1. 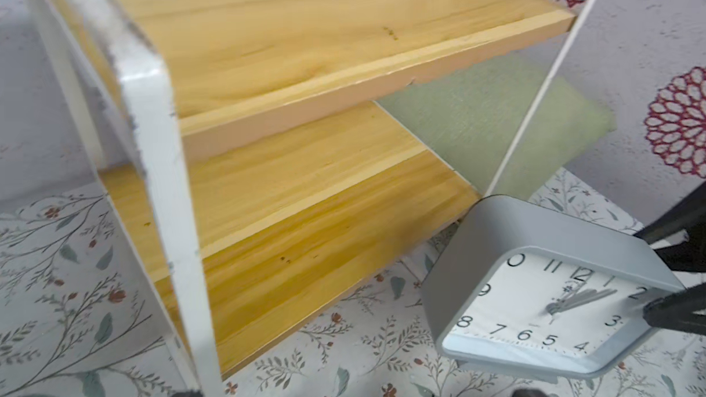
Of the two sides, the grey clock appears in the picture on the right.
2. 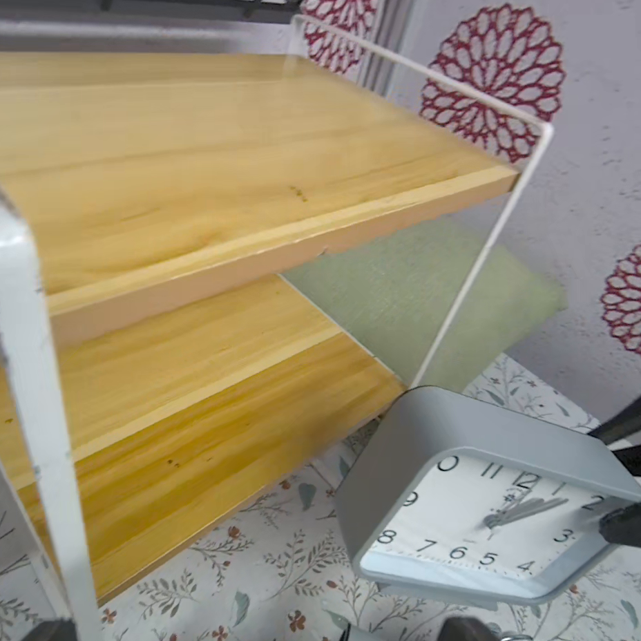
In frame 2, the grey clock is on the right.
